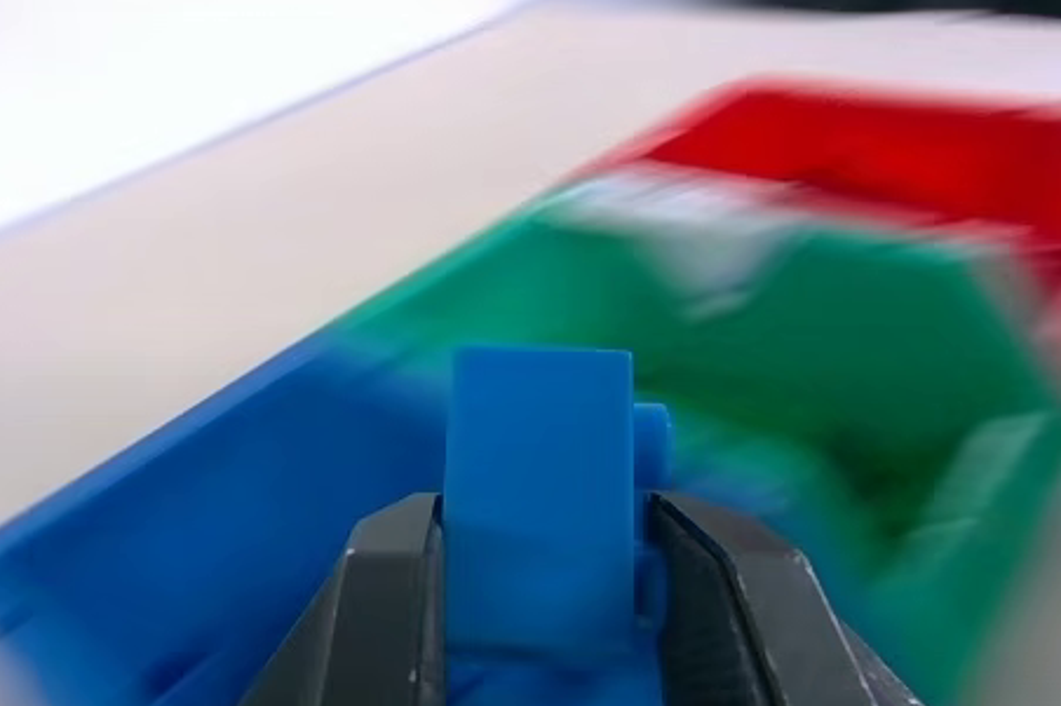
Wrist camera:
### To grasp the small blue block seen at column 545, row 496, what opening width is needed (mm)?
Approximately 19 millimeters.

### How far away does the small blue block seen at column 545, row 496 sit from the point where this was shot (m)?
0.092 meters, roughly.

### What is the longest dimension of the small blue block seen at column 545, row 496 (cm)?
I'd guess 3.0 centimeters.

